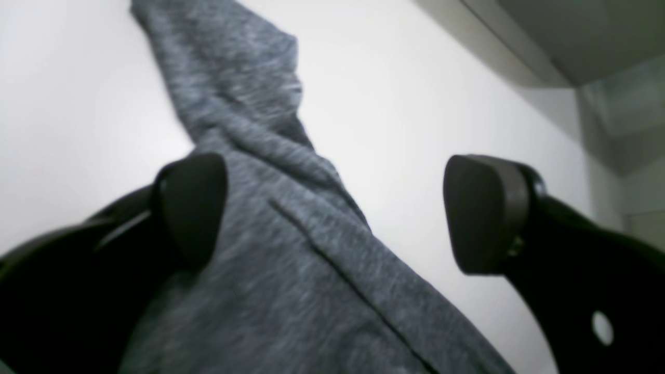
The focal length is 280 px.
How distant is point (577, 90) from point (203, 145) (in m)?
0.635

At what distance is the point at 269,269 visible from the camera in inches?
6.09

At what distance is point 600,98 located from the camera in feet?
1.858

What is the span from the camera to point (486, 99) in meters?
0.325

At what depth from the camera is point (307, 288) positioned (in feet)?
0.535

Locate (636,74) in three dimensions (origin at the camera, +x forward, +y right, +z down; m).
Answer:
(0.532, 0.576, -0.223)

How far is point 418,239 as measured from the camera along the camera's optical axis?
0.699 ft

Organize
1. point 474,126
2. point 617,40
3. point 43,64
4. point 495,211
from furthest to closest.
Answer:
1. point 617,40
2. point 474,126
3. point 43,64
4. point 495,211

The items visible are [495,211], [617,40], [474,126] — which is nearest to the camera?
[495,211]

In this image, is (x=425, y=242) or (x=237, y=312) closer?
(x=237, y=312)

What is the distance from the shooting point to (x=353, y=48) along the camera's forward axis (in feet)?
0.758

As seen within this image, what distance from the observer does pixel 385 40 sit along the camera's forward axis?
255mm

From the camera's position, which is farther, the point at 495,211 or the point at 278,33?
the point at 278,33

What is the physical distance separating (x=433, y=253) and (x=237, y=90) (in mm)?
177

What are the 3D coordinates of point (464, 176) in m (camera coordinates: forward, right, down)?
(0.079, 0.035, -0.004)

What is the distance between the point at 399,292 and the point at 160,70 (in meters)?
0.195

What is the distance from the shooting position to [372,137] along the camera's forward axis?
0.713 feet

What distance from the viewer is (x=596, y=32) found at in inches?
16.71

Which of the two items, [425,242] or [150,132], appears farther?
[425,242]

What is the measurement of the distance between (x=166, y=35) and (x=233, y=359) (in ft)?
0.576

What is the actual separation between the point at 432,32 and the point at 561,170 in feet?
0.875

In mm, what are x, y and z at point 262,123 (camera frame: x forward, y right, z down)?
(170, -46, -40)

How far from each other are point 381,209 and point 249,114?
10.9 cm
